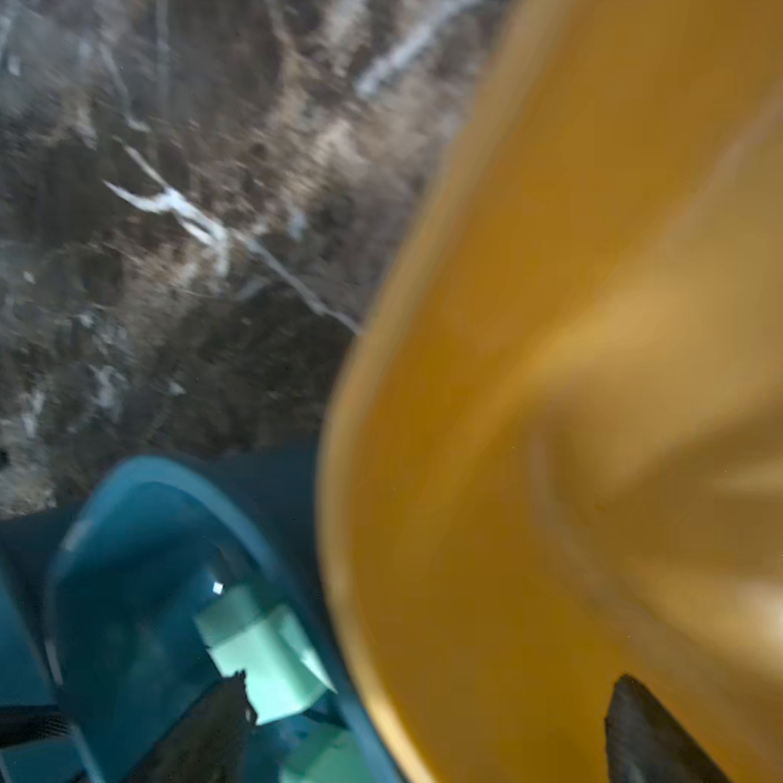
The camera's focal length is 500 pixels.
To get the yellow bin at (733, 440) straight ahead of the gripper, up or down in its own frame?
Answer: Up
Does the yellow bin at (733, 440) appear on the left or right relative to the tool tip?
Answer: Right
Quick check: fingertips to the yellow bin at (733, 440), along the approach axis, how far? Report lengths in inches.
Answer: Approximately 1.2 in
